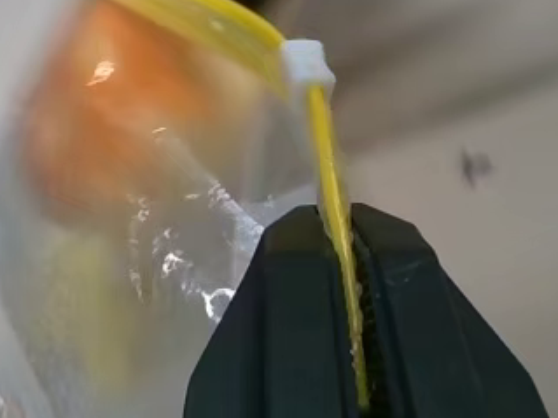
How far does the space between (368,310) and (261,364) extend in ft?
0.045

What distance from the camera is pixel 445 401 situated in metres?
0.063

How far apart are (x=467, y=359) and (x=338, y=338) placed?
0.012 meters

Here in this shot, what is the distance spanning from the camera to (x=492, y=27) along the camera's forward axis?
16.7 centimetres

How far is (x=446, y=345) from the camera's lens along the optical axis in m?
0.067

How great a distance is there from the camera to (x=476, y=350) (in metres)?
0.068

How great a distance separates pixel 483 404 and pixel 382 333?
0.45 inches

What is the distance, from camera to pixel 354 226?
8.6cm

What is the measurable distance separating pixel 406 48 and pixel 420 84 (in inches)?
0.51

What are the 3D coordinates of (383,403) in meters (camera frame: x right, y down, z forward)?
(0.010, 0.018, 0.065)

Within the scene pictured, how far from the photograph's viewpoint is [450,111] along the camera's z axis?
0.166m

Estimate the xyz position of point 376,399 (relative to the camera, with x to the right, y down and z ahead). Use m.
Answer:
(0.009, 0.018, 0.068)

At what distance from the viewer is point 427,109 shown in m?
0.170

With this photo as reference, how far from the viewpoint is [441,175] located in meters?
0.161

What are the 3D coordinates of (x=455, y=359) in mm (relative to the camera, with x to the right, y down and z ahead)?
(17, 14, 66)

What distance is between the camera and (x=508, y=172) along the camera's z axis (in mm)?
151
